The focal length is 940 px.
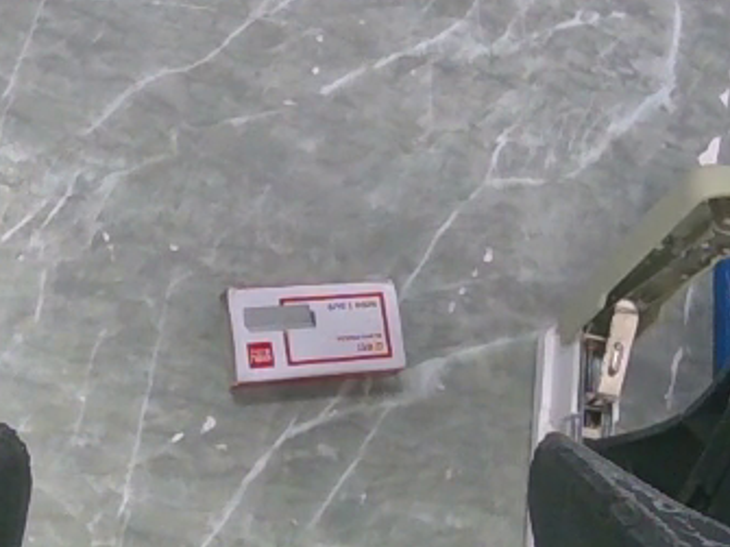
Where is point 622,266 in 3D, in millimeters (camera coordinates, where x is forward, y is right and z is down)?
(367, 98, -2)

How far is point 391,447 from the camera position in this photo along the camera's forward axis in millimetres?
381

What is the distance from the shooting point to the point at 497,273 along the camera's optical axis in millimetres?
420

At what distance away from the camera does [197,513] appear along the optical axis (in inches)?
13.74

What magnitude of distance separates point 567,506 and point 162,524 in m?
0.248

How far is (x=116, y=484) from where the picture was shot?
343 millimetres

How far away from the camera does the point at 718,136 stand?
0.482 m

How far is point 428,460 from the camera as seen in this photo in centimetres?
38.4

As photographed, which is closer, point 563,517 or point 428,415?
point 563,517

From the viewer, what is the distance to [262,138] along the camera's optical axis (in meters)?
0.402

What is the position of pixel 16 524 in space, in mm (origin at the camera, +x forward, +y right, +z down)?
(139, -53, 38)

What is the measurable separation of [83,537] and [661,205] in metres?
0.242

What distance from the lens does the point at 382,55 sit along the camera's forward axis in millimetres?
433

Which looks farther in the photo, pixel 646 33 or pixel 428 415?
pixel 646 33

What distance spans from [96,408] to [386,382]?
0.117 metres

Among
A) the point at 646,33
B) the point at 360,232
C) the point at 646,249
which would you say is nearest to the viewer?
the point at 646,249

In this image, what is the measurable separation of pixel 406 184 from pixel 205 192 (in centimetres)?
8.9

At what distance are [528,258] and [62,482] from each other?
22.1cm

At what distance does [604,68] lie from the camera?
1.546ft

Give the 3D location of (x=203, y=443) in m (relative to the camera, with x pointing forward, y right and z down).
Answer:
(0.357, -0.062, 0.066)

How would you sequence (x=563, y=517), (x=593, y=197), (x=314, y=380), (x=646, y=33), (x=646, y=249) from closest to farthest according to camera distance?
(x=563, y=517) < (x=646, y=249) < (x=314, y=380) < (x=593, y=197) < (x=646, y=33)

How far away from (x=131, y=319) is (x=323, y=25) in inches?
6.35

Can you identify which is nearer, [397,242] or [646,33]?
[397,242]
